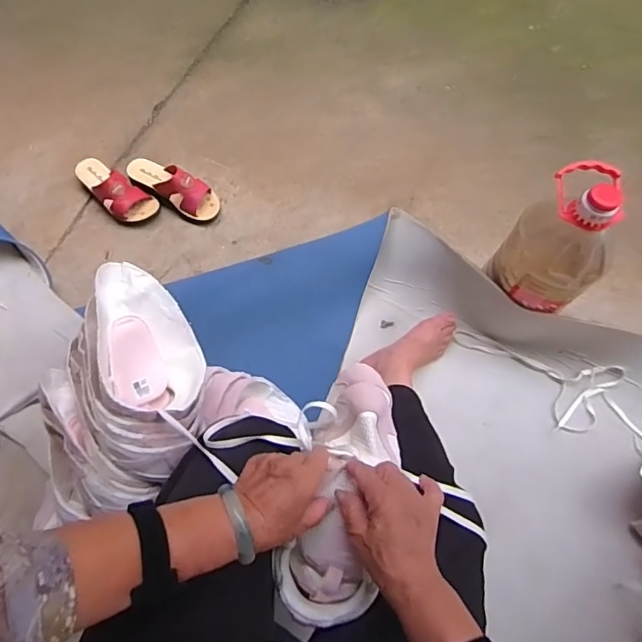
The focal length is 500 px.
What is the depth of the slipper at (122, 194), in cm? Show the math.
Edges: (76, 165), (150, 218)
Actual size parallel to the image plane ≈ 20.6 cm
Size in the image = sqrt((150 - 76)^2 + (218 - 165)^2) = 91 px
Depth = focal length * actual size / size in the image = 500 * 20.6 / 91 = 113.2 cm
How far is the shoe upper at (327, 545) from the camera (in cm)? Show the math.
Edges: (363, 363), (314, 628)
Actual size parallel to the image plane ≈ 28.9 cm
Size in the image = sqrt((363 - 314)^2 + (628 - 363)^2) = 269 px
Depth = focal length * actual size / size in the image = 500 * 28.9 / 269 = 53.7 cm
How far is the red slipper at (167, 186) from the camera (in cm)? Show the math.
Edges: (133, 159), (216, 217)
Actual size parallel to the image plane ≈ 22.8 cm
Size in the image = sqrt((216 - 133)^2 + (217 - 159)^2) = 101 px
Depth = focal length * actual size / size in the image = 500 * 22.8 / 101 = 112.9 cm
